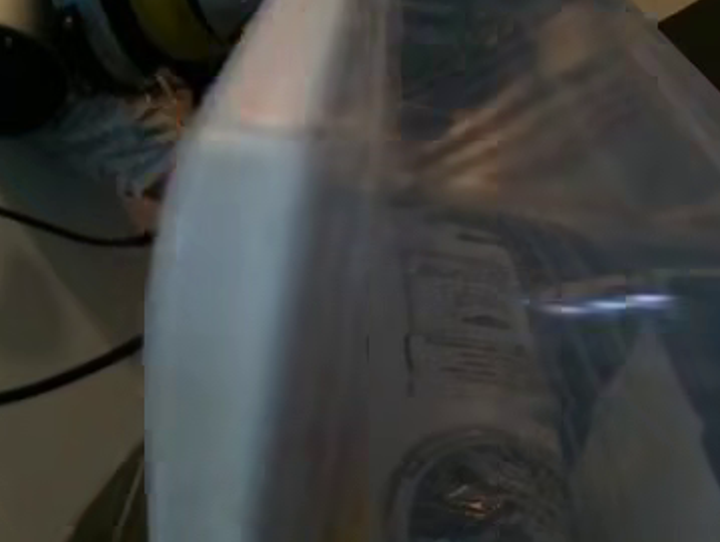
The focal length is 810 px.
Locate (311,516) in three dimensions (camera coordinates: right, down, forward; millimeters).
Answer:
(-4, 19, 65)

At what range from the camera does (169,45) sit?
35.6 cm

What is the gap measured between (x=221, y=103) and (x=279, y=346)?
1.8 centimetres

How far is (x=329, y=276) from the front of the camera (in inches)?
2.49

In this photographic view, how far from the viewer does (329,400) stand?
67 millimetres

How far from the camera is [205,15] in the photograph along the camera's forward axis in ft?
1.133

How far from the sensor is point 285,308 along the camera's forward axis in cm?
5.9

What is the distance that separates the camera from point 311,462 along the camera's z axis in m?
0.064

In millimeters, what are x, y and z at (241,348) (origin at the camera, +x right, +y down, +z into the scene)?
(-8, 5, 59)

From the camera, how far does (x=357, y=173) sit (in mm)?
70

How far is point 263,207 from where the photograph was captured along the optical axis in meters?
0.059

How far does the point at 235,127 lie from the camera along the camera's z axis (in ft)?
0.198

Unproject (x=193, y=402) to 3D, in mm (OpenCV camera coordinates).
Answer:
(-12, 9, 59)

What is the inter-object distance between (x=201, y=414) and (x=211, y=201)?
0.015m
